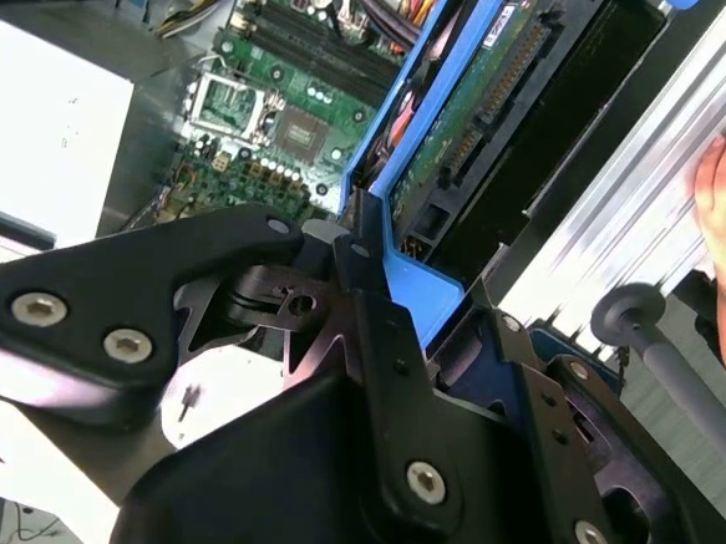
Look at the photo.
Input: How far is point <71, 438> from me, looking through this camera?
(a) 0.7 centimetres
(b) 6.3 centimetres
(c) 3.0 centimetres
(d) 1.4 centimetres
Output: (b)
Input: I'd like the distance from the camera to the disk at <472, 117>.
(a) 17.8 centimetres
(b) 12.5 centimetres
(c) 25.4 centimetres
Output: (b)
Input: Who is nearer to the camera, point <328, 323> or point <653, 347>?
(a) point <328, 323>
(b) point <653, 347>
Output: (a)
Input: Camera-wise, point <673, 113> or point <481, 448>, which is closer?
(a) point <481, 448>
(b) point <673, 113>
Output: (a)
Input: Need the closer of point <85, 377> and point <213, 425> to the camera.
(a) point <85, 377>
(b) point <213, 425>
Output: (a)
Input: Straight-line distance, the disk at <472, 117> to point <673, 113>?
(a) 92.1 centimetres
(b) 136.9 centimetres
(c) 41.7 centimetres
(d) 62.0 centimetres
Output: (c)
